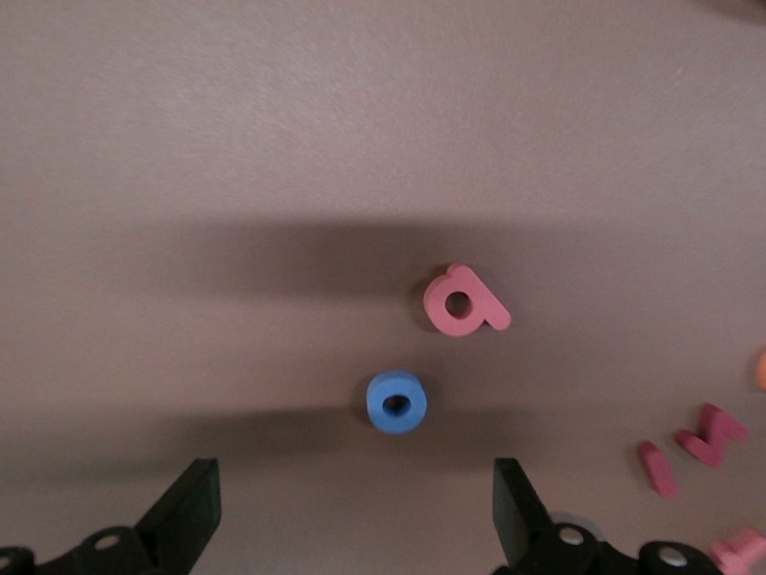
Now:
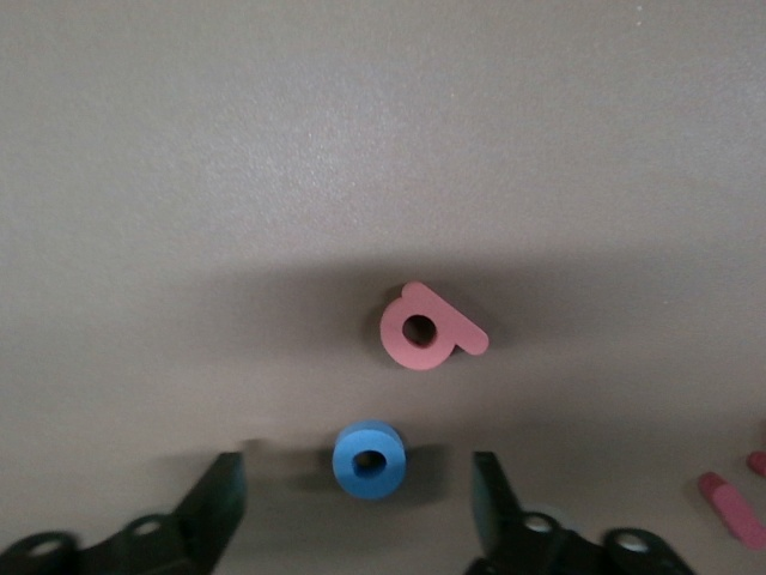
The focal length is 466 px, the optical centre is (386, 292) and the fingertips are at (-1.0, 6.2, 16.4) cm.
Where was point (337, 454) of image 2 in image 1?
[370, 395]
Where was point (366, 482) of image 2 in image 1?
[393, 419]
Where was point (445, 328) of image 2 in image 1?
[479, 305]
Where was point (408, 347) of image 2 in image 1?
[447, 316]
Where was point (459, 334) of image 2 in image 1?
[488, 312]
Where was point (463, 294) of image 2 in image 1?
[496, 276]
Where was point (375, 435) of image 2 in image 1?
[404, 383]
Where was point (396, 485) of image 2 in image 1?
[417, 424]
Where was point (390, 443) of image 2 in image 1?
[416, 391]
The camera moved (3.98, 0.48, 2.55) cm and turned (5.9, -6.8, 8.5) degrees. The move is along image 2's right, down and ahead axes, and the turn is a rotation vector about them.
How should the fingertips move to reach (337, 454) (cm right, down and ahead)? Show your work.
In image 1: (370, 395)
Lens distortion: small
Without the rotation = (370, 395) rotated by (-5.9, 6.8, -8.5) degrees = (445, 444)
Disparity in x = 445 - 337 = 108 px
Pixels from centre = 445 - 386 = 59 px
Depth = (focal length × move right - pixels from centre × move ahead) / disparity = (466 × 3.98 - 59 × 2.55) / 108 = (1854.68 - 150.45) / 108 = 1704.23 / 108 = 15.8 cm
Right of the camera = (x - centre x) × depth / focal length = (337 - 386) × 15.8 / 466 = -1.7 cm
Down from the camera = (y - centre y) × depth / focal length = (454 - 292) × 15.8 / 466 = 5.5 cm
Offset = (right, down, depth) - fingertips = (-1.7, 5.5, 15.8) - (-1.0, 6.2, 16.4) = (-0.7, -0.7, -0.6) cm
Between the fingers? yes
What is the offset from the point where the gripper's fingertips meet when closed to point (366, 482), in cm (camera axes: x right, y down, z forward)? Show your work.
In image 1: (393, 419)
Lens distortion: small
Without the rotation = (393, 419) rotated by (-5.9, 6.8, -8.5) degrees = (473, 467)
Disparity in x = 473 - 366 = 107 px
Pixels from centre = 473 - 386 = 87 px
Depth = (focal length × move right - pixels from centre × move ahead) / disparity = (466 × 3.98 - 87 × 2.55) / 107 = (1854.68 - 221.85) / 107 = 1632.83 / 107 = 15.3 cm
Right of the camera = (x - centre x) × depth / focal length = (366 - 386) × 15.3 / 466 = -0.7 cm
Down from the camera = (y - centre y) × depth / focal length = (482 - 292) × 15.3 / 466 = 6.2 cm
Offset = (right, down, depth) - fingertips = (-0.7, 6.2, 15.3) - (-1.0, 6.2, 16.4) = (0.3, 0.0, -1.1) cm
Between the fingers? yes
